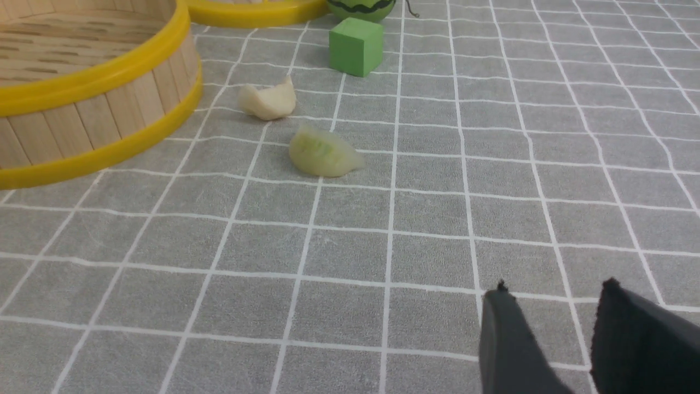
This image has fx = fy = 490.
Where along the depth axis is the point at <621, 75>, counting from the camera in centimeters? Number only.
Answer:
45.5
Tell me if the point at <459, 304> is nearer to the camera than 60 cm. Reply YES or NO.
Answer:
YES
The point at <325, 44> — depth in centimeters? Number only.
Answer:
49.1
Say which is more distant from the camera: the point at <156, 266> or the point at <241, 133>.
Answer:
point at <241, 133>
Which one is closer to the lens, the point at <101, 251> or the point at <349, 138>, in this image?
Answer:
point at <101, 251>
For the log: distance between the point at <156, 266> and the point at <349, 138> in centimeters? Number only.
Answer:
16.3
